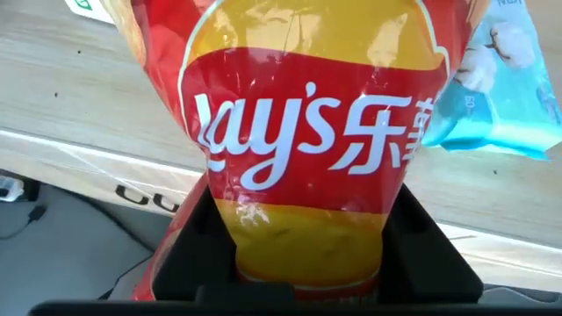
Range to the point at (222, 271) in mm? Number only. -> 70
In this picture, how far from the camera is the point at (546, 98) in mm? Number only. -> 282
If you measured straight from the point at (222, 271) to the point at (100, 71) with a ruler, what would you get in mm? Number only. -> 342
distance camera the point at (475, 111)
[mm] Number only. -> 264
